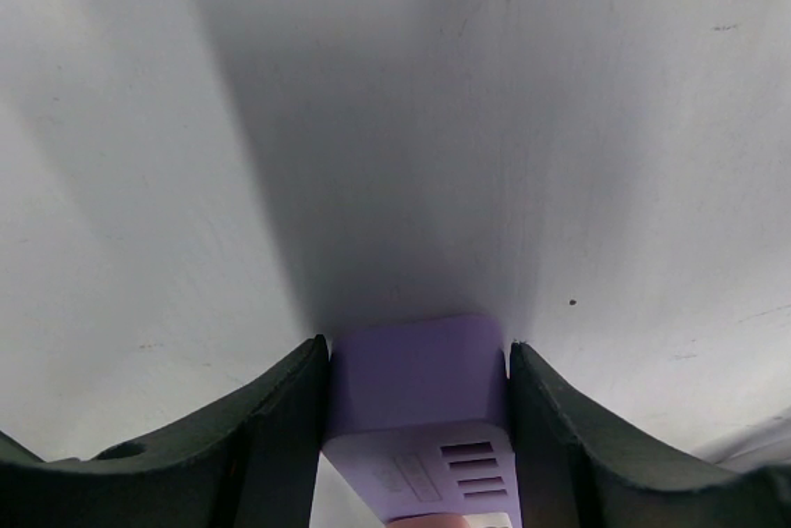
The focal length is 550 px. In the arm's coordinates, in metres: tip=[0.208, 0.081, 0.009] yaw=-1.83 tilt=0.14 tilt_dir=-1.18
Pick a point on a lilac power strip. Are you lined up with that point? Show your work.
Lilac power strip: pixel (415, 438)
Where the gripper would land: (422, 352)
Gap right in the image ≈ -0.003 m
Gap up in the image ≈ 0.000 m
Image right, in the arm's axes = (cos(yaw), sin(yaw)) = (cos(-1.83), sin(-1.83)) = (-0.256, -0.967)
Image up, in the arm's axes = (-sin(yaw), cos(yaw)) = (0.967, -0.256)
Move = gap right × image right + gap up × image up = -0.003 × (-0.256, -0.967) + 0.000 × (0.967, -0.256) = (0.001, 0.003) m
New position = tip + move = (0.208, 0.081) + (0.001, 0.003) = (0.209, 0.084) m
Length of the move = √(0.001² + 0.003²) = 0.003 m
Lined up (within 0.02 m)? 0.003 < 0.02, so yes
